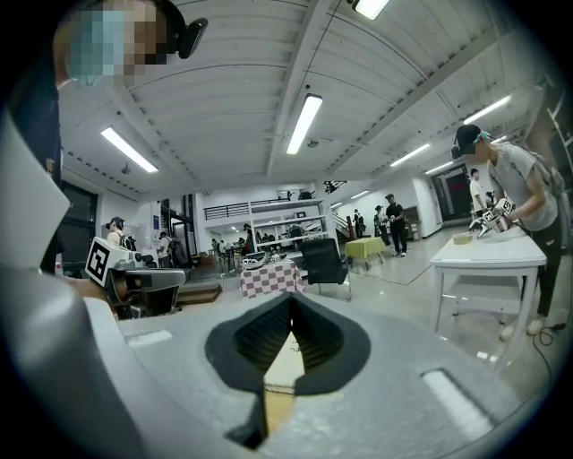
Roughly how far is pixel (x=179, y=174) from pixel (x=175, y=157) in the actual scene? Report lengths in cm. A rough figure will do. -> around 45cm
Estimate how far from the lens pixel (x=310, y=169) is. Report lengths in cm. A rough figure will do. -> around 394cm
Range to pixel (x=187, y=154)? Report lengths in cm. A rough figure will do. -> around 213cm
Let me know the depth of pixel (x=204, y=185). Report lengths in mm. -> around 3236mm
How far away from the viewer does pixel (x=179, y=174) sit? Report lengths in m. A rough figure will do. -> around 2.37m
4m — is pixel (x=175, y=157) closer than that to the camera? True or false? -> true
